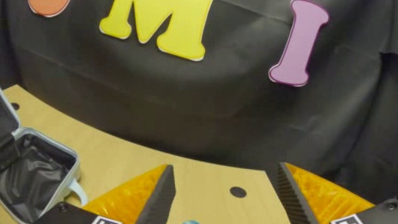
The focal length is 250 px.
### camera to the point at x=205, y=147 distance pls
(1) 1.487 meters
(2) 0.854 meters
(2)

### Which is at less depth: the point at x=300, y=142 or the point at x=67, y=206?
(1) the point at x=67, y=206
(2) the point at x=300, y=142
(1)

### How far from the point at x=205, y=147 is the point at x=300, y=142?
(1) 0.351 meters
(2) 0.083 meters
(3) 0.171 meters
(4) 0.722 meters
(1)

### Please report the distance between the lens and the point at x=363, y=138.
(1) 0.449 meters
(2) 0.840 meters
(2)

### The point at x=94, y=153 or the point at x=97, y=120, which one's closer?
(1) the point at x=94, y=153
(2) the point at x=97, y=120
(1)

### Roughly how far is the point at x=97, y=120 from the point at x=94, y=153 in the actual scene?
(1) 0.114 meters
(2) 0.188 meters
(2)

### I need to know: is the point at x=395, y=2 over 0.49 meters from the camera?
(1) No
(2) Yes
(2)

